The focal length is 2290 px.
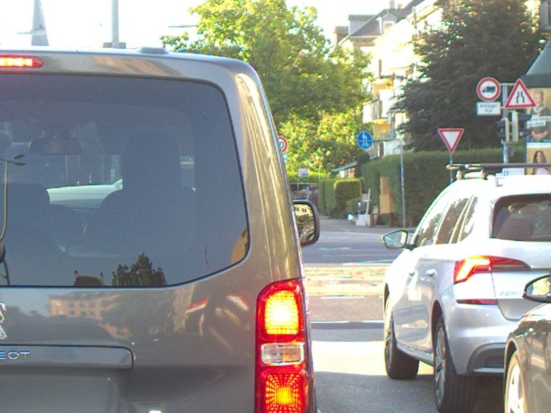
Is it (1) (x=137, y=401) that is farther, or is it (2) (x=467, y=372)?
(2) (x=467, y=372)

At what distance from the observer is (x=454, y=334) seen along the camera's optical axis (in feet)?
49.1

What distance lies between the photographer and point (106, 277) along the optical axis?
6.23 meters

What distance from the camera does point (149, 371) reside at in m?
6.26

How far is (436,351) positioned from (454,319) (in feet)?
3.26

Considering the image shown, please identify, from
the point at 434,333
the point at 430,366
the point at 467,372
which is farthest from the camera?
the point at 430,366

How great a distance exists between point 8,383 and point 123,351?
325 millimetres

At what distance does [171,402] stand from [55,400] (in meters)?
0.32

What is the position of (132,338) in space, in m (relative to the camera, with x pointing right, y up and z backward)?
(-0.39, -0.36, -6.25)

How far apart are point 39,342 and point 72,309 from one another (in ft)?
0.42

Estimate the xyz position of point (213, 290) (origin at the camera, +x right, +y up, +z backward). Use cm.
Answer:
(-17, -23, -632)

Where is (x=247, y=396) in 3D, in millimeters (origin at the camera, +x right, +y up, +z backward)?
(-76, -520, -6294)

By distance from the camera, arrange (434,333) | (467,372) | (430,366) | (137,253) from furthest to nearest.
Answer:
(430,366) → (434,333) → (467,372) → (137,253)

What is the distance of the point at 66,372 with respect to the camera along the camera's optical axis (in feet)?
20.6

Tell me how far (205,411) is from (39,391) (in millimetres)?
464

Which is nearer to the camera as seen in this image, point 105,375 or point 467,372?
point 105,375

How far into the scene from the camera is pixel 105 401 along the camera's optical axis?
6.29 meters

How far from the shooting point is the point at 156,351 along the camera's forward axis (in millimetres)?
6223

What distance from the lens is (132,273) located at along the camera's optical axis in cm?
628

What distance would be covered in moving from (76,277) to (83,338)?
186 millimetres

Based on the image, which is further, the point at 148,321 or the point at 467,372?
the point at 467,372

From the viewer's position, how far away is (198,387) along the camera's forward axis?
20.5ft

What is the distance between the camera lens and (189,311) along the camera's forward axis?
6.25 m
